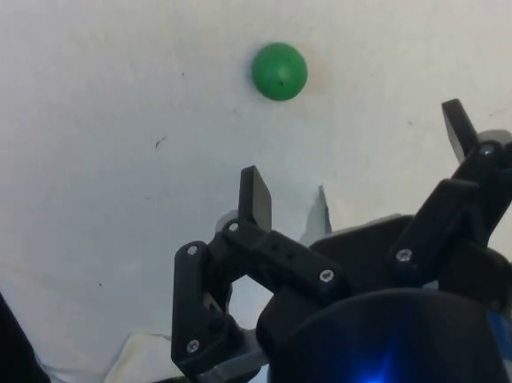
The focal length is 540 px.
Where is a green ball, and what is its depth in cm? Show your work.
Location: (278, 66)
Endpoints: (259, 52), (299, 91)
Size in the image = sqrt((299 - 259)^2 + (91 - 52)^2) = 56 px
Physical size ≈ 4.2 cm
Distance from the camera = focal length * physical size / size in the image = 540 * 4.2 / 56 = 40.5 cm
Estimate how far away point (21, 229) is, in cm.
56.5
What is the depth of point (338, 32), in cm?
42.4
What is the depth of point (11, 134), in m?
0.491
